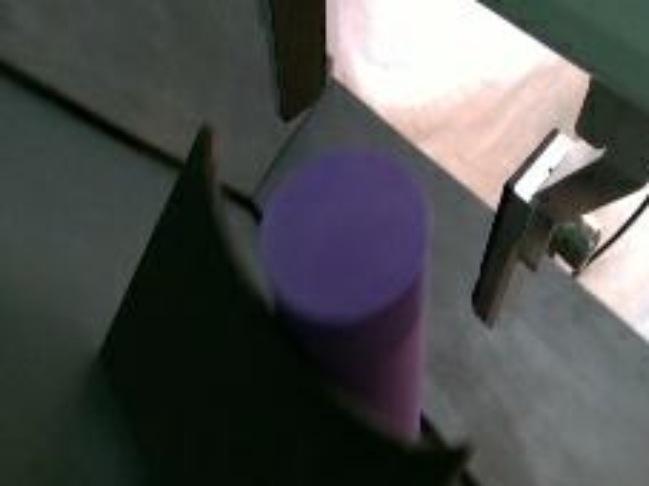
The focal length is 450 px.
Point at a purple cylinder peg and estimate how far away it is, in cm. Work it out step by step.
Pixel: (347, 238)
Edges: (272, 288), (423, 296)
Size in pixels = sqrt((423 - 272)**2 + (296 - 288)**2) = 151 px
Physical size ~ 4.2 cm
Distance from the camera = focal length * physical size / size in pixels = 450 * 4.2 / 151 = 12.5 cm
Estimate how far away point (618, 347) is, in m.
0.377
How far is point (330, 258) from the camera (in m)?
0.124
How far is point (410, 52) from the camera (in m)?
0.627
